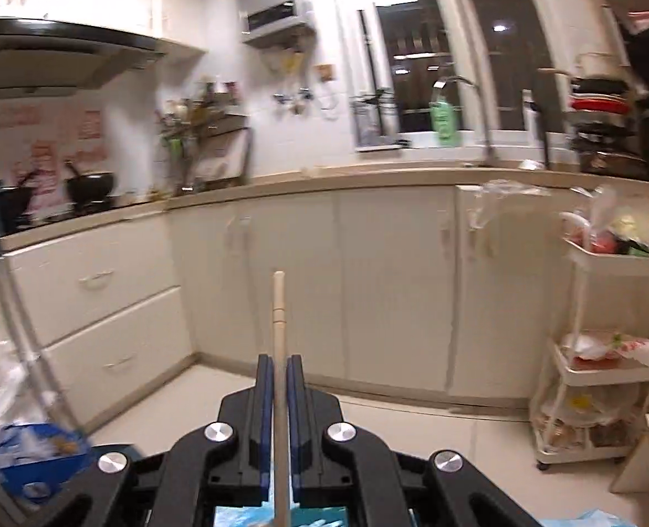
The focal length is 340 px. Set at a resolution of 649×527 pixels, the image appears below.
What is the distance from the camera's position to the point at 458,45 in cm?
130.6

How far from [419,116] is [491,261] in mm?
912

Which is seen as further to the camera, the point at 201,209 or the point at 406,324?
the point at 201,209

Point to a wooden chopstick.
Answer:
(279, 311)

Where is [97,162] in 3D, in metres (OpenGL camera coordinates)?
(-1.203, 0.576, -1.481)

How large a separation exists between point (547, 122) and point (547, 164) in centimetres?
19.0

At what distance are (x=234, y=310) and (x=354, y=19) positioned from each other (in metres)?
1.55

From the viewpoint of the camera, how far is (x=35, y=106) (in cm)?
107.3

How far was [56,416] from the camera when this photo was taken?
2.106 feet

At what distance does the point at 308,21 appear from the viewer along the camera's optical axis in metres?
1.32

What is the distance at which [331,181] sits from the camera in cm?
104.0

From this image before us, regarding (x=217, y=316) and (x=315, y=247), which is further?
(x=217, y=316)

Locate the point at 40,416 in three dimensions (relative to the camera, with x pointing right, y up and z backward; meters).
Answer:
(-0.731, -0.396, -0.584)

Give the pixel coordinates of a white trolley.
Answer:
(609, 356)

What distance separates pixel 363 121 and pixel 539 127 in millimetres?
827

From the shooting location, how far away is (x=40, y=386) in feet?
1.99

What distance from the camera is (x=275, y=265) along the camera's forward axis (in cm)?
119.9

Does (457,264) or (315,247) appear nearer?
(457,264)

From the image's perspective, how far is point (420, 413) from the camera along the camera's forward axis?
1.08 meters
